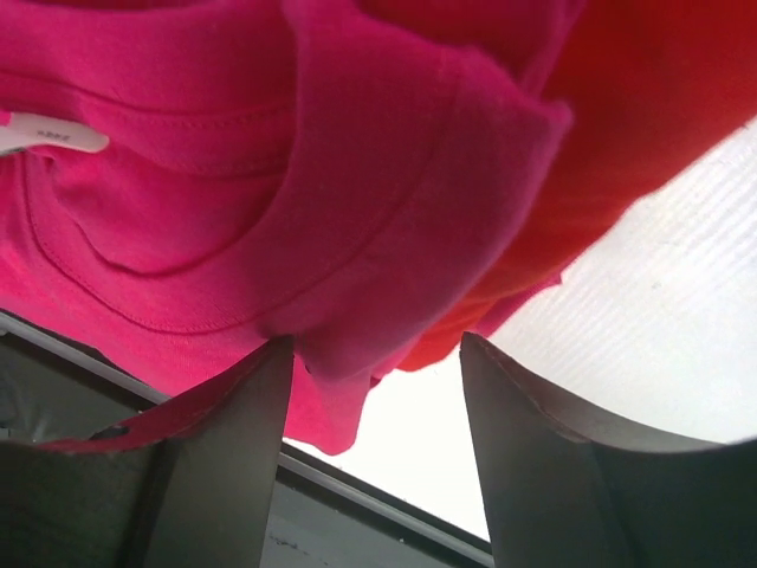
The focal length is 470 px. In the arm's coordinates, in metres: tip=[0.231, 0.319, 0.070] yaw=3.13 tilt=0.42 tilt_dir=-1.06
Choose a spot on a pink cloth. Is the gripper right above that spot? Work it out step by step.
Pink cloth: at (316, 170)
Going straight down, the gripper lands at: (371, 345)
Error right in the image ≈ -0.005 m
Error up in the image ≈ 0.063 m
Image right, in the arm's axes = (cos(yaw), sin(yaw)) = (cos(3.13), sin(3.13)) = (-1.000, 0.012)
Image up, in the arm's axes = (-sin(yaw), cos(yaw)) = (-0.012, -1.000)
Move = error right × image right + error up × image up = -0.005 × (-1.000, 0.012) + 0.063 × (-0.012, -1.000) = (0.004, -0.063) m
Goal = tip + move = (0.231, 0.319) + (0.004, -0.063) = (0.235, 0.256) m
Distance to move = √(0.004² + (-0.063)²) = 0.063 m
Lined up (within 0.02 m)? 0.063 ≥ 0.02, so no
